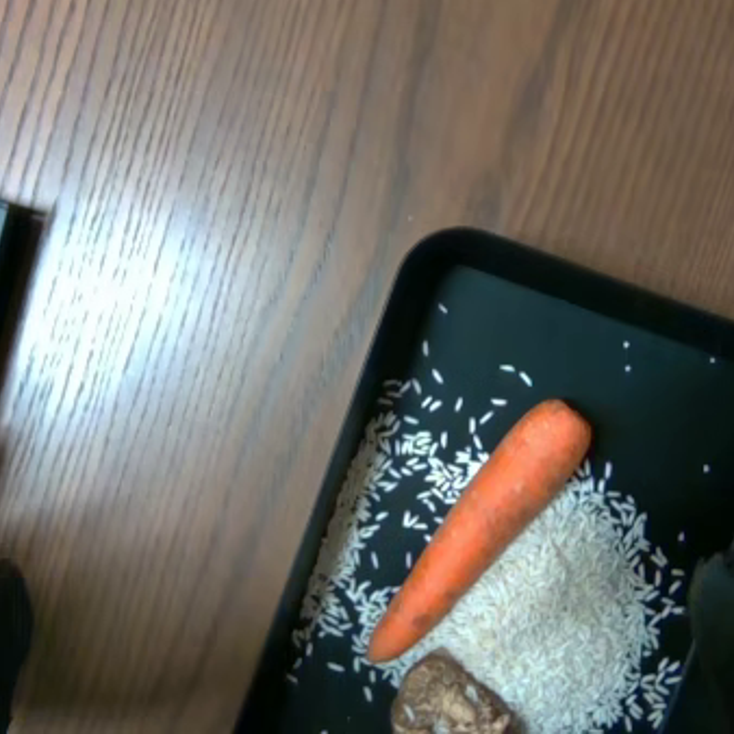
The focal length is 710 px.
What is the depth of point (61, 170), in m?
0.305
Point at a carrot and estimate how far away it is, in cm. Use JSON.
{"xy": [522, 476], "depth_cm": 27.7}
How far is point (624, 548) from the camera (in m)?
0.300
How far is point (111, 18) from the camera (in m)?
0.301
